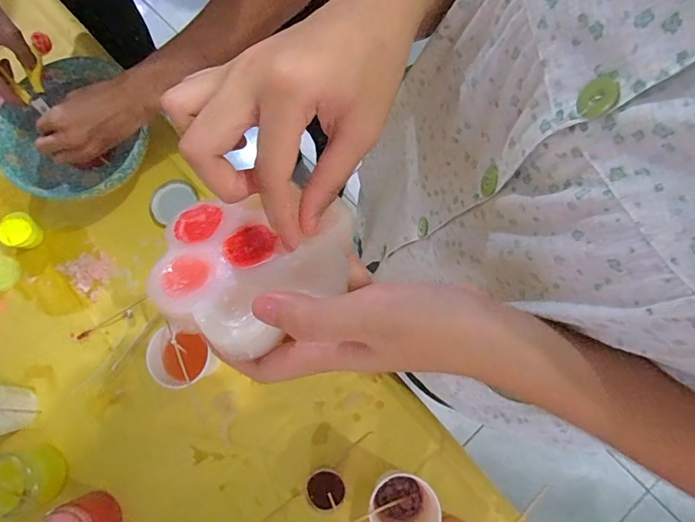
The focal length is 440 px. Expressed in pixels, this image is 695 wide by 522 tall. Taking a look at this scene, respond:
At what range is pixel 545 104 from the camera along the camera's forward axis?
0.674ft

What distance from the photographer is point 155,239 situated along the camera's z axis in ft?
2.057

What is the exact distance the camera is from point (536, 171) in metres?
0.228

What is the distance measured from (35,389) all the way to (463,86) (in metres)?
0.647

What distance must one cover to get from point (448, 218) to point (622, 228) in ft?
0.444

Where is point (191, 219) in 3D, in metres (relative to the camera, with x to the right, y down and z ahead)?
(-0.095, -0.025, 0.265)

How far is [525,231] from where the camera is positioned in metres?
0.243

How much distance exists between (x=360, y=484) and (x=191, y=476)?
213 millimetres

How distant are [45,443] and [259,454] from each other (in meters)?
0.282

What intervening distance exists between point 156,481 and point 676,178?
0.606 m

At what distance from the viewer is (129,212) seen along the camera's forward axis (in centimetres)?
64.9

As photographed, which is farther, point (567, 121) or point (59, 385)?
point (59, 385)

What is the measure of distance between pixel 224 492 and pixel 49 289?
1.232 ft

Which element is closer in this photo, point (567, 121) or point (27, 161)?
point (567, 121)

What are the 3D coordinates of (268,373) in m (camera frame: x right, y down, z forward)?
(-0.042, 0.059, 0.228)

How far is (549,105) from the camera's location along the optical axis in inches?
8.01

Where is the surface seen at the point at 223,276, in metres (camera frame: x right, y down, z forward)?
(-0.066, 0.008, 0.232)

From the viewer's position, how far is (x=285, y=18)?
505 mm

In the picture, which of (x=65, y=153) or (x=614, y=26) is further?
(x=65, y=153)

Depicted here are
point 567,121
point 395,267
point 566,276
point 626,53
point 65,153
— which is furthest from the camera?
point 65,153

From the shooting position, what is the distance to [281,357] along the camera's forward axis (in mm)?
226

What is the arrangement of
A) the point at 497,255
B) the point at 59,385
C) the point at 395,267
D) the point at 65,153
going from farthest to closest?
the point at 59,385 → the point at 65,153 → the point at 395,267 → the point at 497,255

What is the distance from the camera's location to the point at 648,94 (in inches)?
6.83
